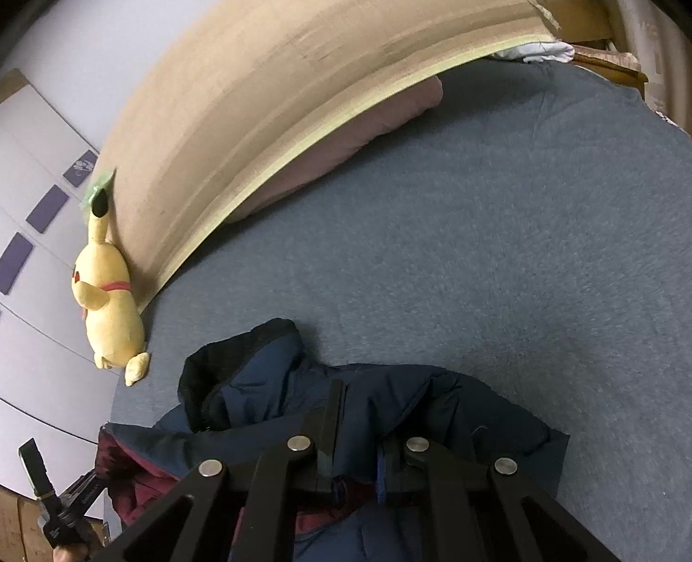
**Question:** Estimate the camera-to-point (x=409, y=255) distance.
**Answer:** Approx. 11.3 inches.

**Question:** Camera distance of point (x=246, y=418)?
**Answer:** Approx. 8.8 inches.

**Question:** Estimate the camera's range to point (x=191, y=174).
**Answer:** Approx. 16.1 inches.

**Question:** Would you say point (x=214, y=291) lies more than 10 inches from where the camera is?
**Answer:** Yep.

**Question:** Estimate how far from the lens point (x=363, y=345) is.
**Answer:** Approx. 10.0 inches.

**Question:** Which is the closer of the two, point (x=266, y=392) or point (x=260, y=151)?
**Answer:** Point (x=266, y=392).

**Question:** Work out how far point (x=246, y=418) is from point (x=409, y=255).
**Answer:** Approx. 8.7 inches.

